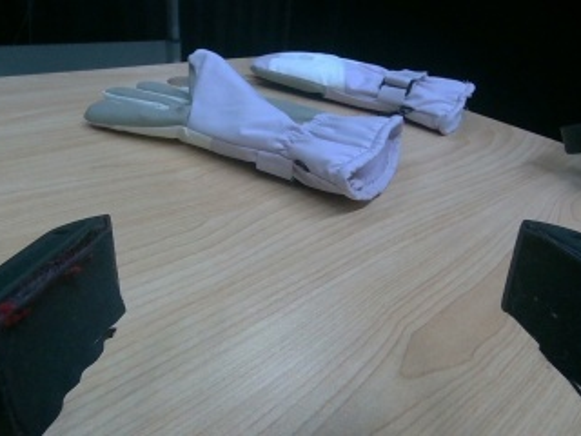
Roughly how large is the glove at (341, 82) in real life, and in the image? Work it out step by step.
True size: about 23.1 cm
Endpoints: (254, 63), (461, 109)
Size in pixels = sqrt((461 - 254)^2 + (109 - 63)^2) = 212 px
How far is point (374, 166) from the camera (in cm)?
25.1
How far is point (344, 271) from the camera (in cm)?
20.4
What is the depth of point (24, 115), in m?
0.336
